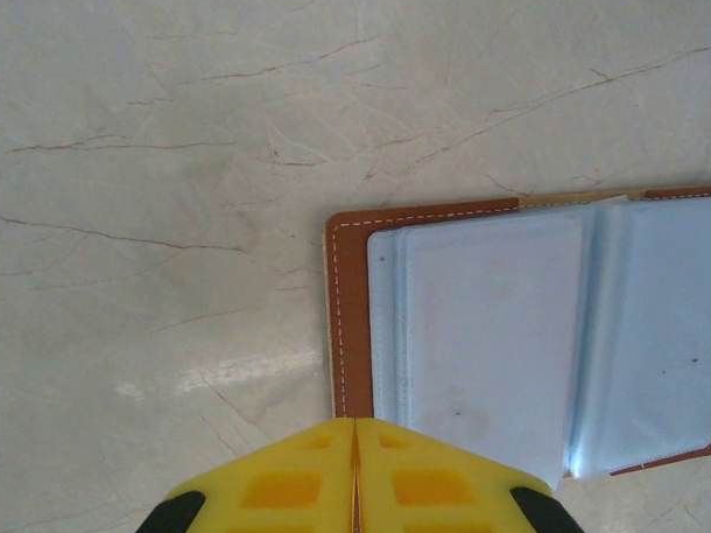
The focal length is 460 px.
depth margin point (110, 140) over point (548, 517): 4.8 centimetres
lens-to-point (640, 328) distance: 14.7 centimetres
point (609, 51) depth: 13.0 centimetres
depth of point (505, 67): 12.4 centimetres
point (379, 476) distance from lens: 6.7 centimetres
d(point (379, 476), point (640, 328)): 12.0 centimetres
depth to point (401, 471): 7.0 centimetres
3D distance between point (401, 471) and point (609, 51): 12.8 centimetres
